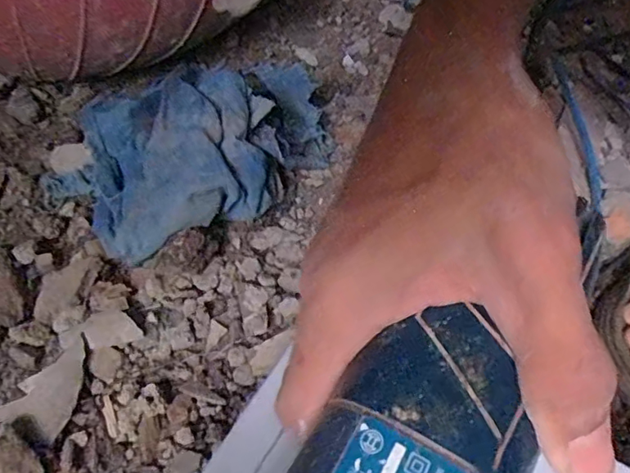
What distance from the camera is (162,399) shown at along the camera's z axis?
1.073ft

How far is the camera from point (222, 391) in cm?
34.3

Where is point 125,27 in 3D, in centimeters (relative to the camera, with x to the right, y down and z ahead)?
(-16.3, -18.0, 44.6)

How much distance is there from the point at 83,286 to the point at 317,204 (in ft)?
0.652

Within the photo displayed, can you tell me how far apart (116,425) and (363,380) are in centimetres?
23.4

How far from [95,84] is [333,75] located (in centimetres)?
25.9

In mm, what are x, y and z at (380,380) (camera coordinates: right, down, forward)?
(19, 42, 151)

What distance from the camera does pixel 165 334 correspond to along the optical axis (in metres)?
0.364

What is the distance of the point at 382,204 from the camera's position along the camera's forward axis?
156 mm

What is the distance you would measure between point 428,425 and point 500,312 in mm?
37

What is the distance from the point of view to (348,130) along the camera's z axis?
52.5 centimetres

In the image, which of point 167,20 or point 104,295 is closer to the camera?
point 104,295

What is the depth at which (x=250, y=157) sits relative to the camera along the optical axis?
388 millimetres

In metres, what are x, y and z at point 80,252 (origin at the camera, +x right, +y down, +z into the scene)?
(-0.179, 0.012, 0.396)

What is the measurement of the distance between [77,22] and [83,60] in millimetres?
50

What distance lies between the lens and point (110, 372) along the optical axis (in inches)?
13.67

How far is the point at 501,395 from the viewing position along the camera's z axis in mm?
145

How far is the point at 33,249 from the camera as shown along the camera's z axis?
40.6cm

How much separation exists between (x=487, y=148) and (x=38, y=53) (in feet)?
1.478

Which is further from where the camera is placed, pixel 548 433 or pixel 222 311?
pixel 222 311

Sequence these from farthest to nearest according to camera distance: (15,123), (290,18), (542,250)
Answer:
(290,18)
(15,123)
(542,250)

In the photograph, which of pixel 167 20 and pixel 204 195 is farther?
pixel 167 20

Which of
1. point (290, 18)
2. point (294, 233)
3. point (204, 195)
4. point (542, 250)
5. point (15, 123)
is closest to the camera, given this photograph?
point (542, 250)
